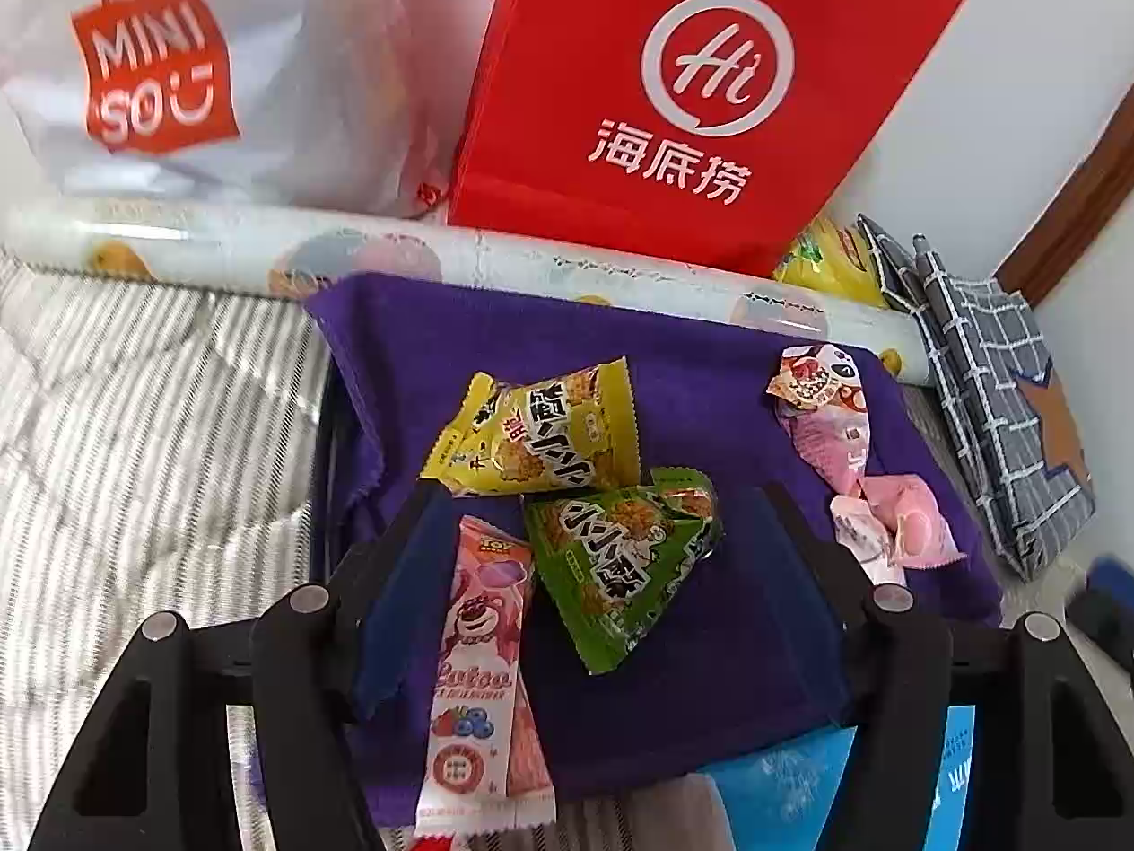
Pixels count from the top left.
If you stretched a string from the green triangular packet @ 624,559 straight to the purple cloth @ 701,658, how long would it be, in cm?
6.4 cm

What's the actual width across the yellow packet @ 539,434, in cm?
roughly 3.9 cm

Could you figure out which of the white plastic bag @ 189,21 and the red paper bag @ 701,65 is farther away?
That would be the red paper bag.

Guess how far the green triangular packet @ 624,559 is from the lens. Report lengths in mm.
That's 176 mm.

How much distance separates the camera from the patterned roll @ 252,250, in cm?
Looks like 21.3 cm.

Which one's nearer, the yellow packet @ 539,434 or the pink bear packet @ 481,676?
The pink bear packet.

